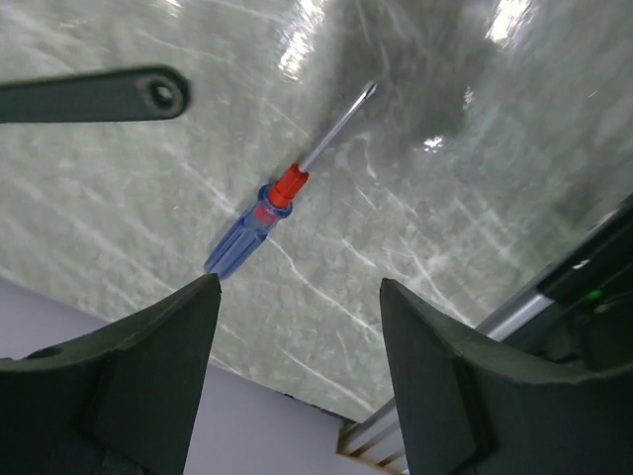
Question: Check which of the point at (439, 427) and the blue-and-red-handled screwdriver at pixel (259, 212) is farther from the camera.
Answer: Of the pair the point at (439, 427) and the blue-and-red-handled screwdriver at pixel (259, 212), the one farther out is the blue-and-red-handled screwdriver at pixel (259, 212).

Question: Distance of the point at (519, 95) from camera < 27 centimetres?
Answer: yes

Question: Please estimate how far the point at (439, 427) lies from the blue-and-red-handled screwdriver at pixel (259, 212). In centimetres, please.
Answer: The real-world distance between the point at (439, 427) and the blue-and-red-handled screwdriver at pixel (259, 212) is approximately 15.5 centimetres.

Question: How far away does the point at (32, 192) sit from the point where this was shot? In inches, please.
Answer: The point at (32, 192) has a depth from the camera of 10.2 inches.

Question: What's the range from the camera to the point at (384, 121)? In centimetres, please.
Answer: The z-distance from the camera to the point at (384, 121) is 17.6 centimetres.

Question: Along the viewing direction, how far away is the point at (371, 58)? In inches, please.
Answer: From where the picture was taken, the point at (371, 58) is about 6.3 inches away.

